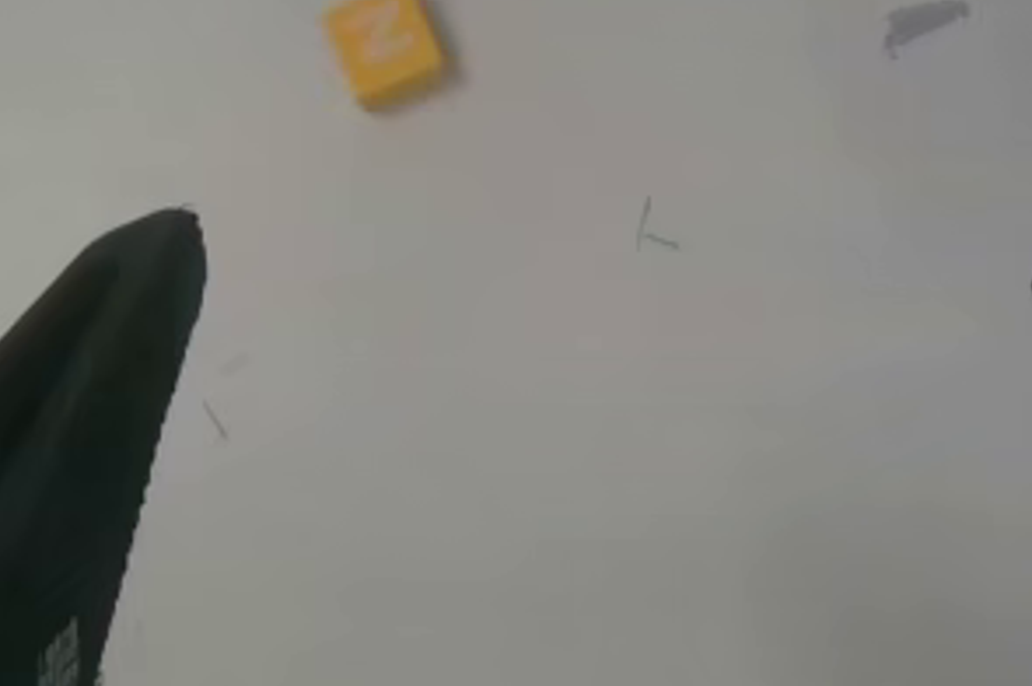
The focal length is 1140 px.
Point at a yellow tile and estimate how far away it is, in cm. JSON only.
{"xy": [379, 26], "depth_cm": 34.3}
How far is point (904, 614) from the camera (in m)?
0.336
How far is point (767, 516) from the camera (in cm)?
34.0
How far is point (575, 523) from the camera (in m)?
0.342
